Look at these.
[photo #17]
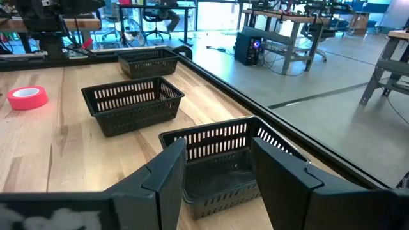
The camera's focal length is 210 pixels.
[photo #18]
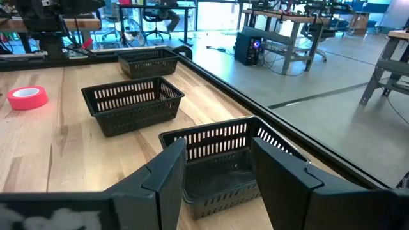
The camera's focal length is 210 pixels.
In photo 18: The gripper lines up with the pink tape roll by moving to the left.
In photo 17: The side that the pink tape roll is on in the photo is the left.
